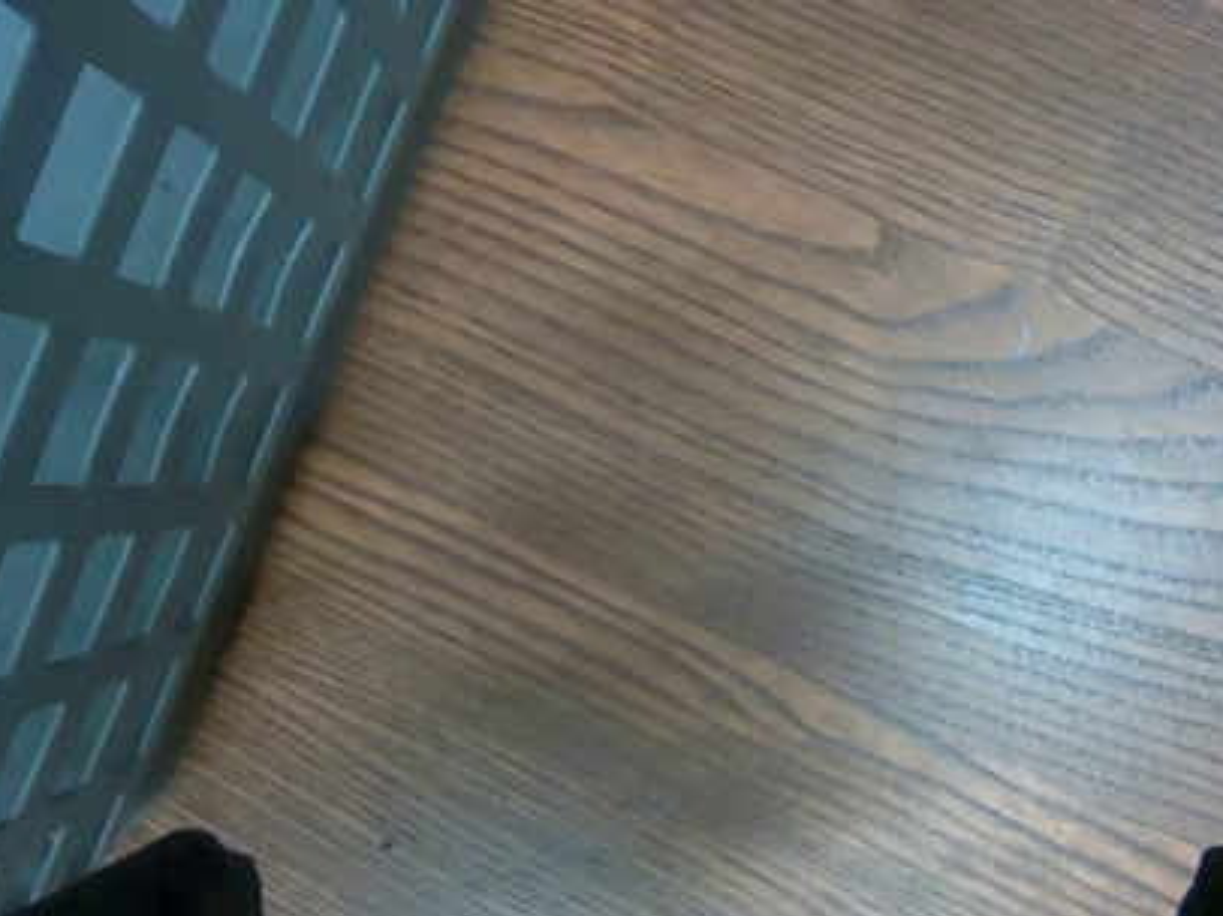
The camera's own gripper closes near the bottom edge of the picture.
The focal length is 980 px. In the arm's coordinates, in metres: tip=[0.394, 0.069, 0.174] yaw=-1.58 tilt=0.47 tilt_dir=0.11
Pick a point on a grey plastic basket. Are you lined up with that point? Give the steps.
Grey plastic basket: at (73, 185)
Spot straight below the gripper: (741, 669)
Gap right in the picture ≈ -0.093 m
Gap up in the picture ≈ 0.083 m
Picture right, in the arm's axes = (cos(yaw), sin(yaw)) = (cos(-1.58), sin(-1.58)) = (-0.009, -1.000)
Picture up, in the arm's axes = (-sin(yaw), cos(yaw)) = (1.000, -0.009)
Move = gap right × picture right + gap up × picture up = -0.093 × (-0.009, -1.000) + 0.083 × (1.000, -0.009) = (0.084, 0.092) m
Goal = tip + move = (0.394, 0.069) + (0.084, 0.092) = (0.478, 0.161) m
Length of the move = √(0.084² + 0.092²) = 0.125 m
Lined up (within 0.02 m)? 0.125 ≥ 0.02, so no
